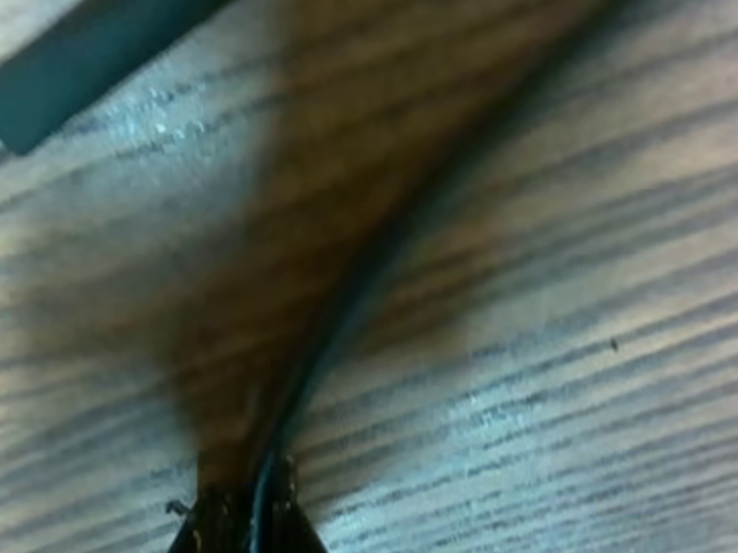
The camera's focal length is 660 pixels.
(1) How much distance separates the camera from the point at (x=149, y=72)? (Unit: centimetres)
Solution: The distance between the lens and the point at (x=149, y=72) is 6.8 cm.
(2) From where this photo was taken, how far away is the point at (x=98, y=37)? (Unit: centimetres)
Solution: The depth of the point at (x=98, y=37) is 6.6 cm.
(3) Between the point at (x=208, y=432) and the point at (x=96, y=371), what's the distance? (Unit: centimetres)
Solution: From the point at (x=208, y=432) to the point at (x=96, y=371) it is 1.7 cm.
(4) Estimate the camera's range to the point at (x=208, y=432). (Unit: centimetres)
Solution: The camera's distance to the point at (x=208, y=432) comes out to 8.7 cm.
